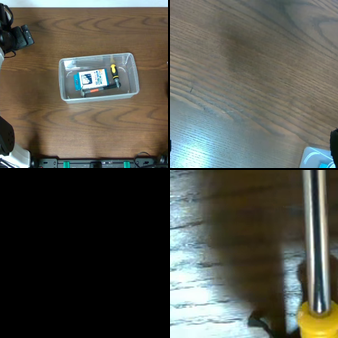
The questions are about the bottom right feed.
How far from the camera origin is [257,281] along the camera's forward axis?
0.087 meters

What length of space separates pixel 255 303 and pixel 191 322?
1.7 centimetres

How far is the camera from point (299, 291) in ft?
0.289

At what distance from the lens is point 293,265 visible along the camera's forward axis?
3.31 inches

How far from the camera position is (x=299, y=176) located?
0.073 meters

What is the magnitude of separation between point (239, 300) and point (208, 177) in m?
0.032

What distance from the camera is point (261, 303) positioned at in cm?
9.1

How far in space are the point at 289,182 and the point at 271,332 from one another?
0.135ft

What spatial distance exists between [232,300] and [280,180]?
0.033m

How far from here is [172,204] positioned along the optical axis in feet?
0.259

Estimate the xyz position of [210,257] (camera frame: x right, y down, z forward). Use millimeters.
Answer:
(-9, 1, 85)

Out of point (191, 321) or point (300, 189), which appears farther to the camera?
point (191, 321)

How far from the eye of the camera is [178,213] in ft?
0.263

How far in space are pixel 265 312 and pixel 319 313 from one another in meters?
0.017

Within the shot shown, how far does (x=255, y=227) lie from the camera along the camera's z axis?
0.263ft

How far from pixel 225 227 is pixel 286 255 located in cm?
1.5

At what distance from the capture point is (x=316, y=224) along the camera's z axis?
2.99 inches

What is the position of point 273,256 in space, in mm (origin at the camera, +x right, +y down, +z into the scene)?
(5, 1, 83)

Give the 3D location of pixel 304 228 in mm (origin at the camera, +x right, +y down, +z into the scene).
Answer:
(11, -6, 79)
